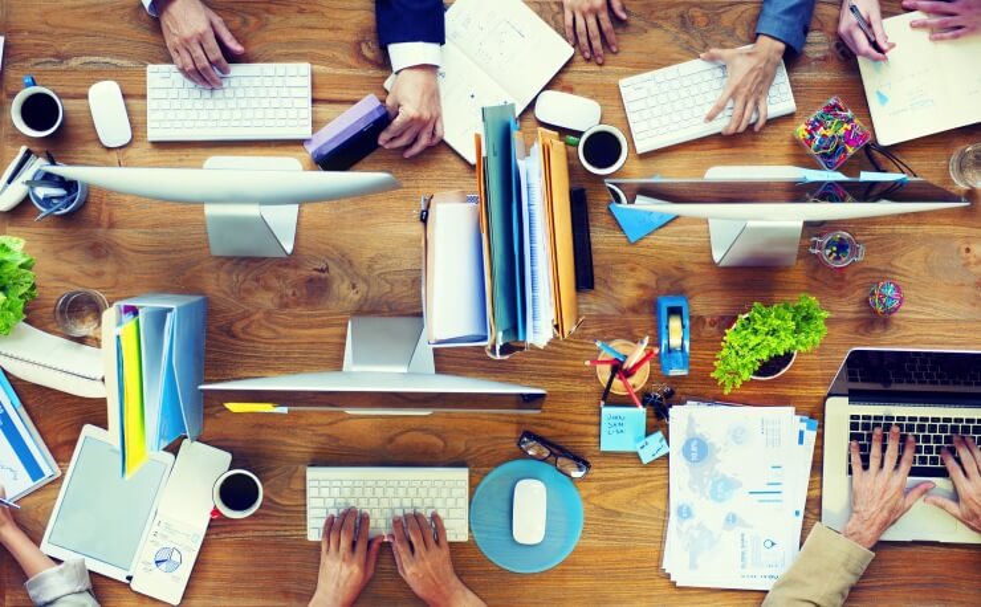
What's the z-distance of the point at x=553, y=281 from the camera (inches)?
60.1
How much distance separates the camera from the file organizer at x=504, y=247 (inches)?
59.8
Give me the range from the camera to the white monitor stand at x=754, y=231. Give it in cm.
167.8
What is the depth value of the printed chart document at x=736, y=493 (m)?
1.818
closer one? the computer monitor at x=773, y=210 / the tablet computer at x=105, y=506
computer monitor
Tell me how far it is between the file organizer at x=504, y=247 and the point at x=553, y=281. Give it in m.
0.085
